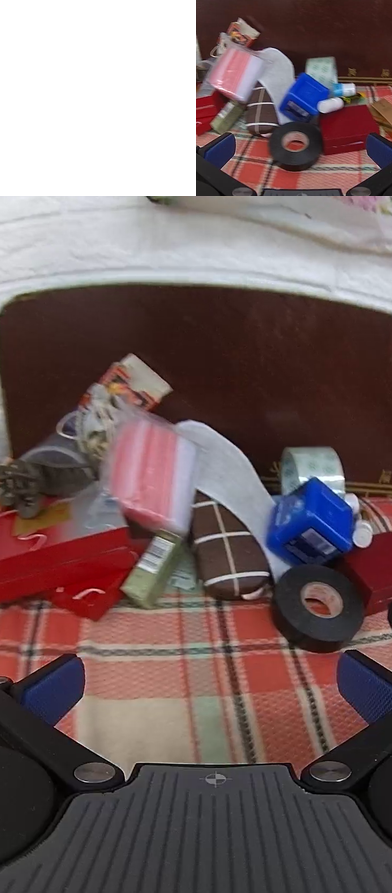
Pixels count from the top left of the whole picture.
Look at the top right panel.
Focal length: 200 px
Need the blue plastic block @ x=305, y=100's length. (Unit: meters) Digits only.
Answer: 0.073
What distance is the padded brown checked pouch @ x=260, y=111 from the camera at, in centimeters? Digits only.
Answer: 32.3
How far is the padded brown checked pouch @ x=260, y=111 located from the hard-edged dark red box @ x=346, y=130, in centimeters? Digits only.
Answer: 14.1
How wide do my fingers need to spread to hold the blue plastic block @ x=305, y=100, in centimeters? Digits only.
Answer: 5.0
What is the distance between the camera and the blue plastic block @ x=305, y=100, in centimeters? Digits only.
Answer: 28.1
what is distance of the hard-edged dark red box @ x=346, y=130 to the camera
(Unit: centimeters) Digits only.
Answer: 26.7
